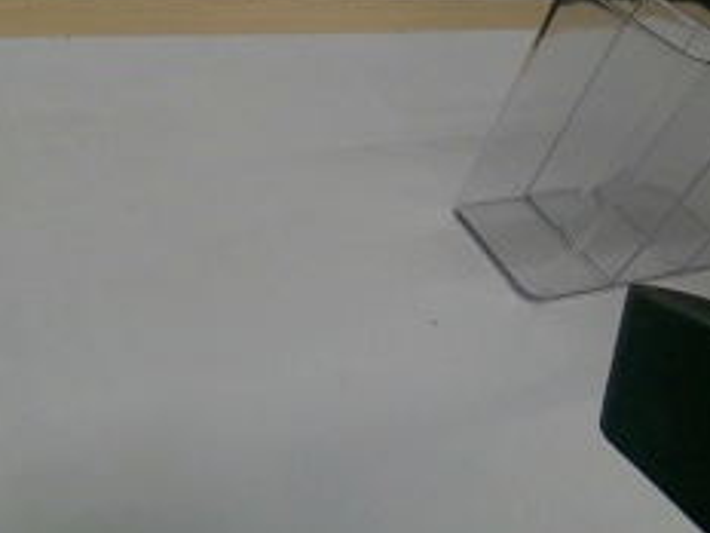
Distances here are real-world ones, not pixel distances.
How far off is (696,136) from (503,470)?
12.8 centimetres

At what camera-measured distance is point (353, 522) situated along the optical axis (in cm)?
18.3

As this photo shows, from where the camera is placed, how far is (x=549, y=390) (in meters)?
0.240

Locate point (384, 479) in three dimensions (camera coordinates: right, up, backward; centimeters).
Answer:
(0.8, -6.3, -19.6)

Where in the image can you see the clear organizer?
(647,151)

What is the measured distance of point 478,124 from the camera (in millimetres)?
367

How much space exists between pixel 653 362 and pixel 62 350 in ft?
0.544

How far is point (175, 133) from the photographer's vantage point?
293mm

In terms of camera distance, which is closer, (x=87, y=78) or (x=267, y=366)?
(x=267, y=366)

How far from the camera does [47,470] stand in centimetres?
16.8

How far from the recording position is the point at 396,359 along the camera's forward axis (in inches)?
9.12

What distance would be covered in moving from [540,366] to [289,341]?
9.1 cm

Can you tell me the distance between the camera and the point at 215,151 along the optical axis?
29.1 cm

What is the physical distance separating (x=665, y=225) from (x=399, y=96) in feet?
0.502

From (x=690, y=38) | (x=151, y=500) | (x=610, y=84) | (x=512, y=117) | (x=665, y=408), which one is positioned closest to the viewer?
(x=665, y=408)

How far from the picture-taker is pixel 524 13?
1.816 ft

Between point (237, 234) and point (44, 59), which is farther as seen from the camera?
point (44, 59)

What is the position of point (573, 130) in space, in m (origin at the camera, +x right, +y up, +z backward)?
(0.076, 0.048, -0.252)
